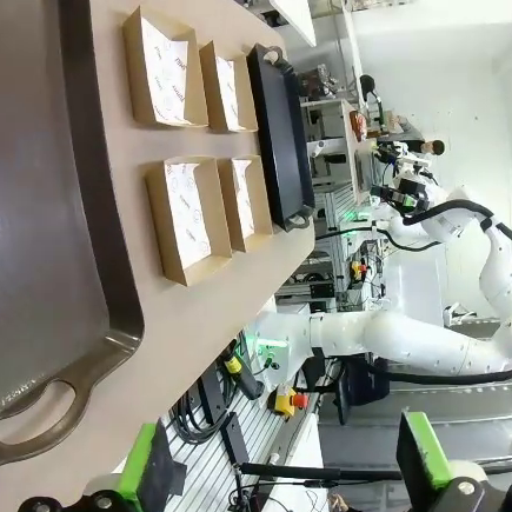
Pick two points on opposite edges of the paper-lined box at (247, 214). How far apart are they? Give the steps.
True span ≈ 15.2 cm
Edge pixels: (238, 157), (254, 249)
Span in pixels = √((254 - 238)² + (249 - 157)²) = 93 px
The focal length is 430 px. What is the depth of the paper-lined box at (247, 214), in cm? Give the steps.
Depth = focal length · true span / span in pixels = 430 · 15.2 / 93 = 70.3 cm
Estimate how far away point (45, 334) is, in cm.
30.4
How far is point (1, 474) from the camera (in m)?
0.25
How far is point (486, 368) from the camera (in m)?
0.94
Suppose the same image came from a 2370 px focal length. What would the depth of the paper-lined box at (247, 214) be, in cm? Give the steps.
Depth = focal length · true span / span in pixels = 2370 · 15.2 / 93 = 387.4 cm
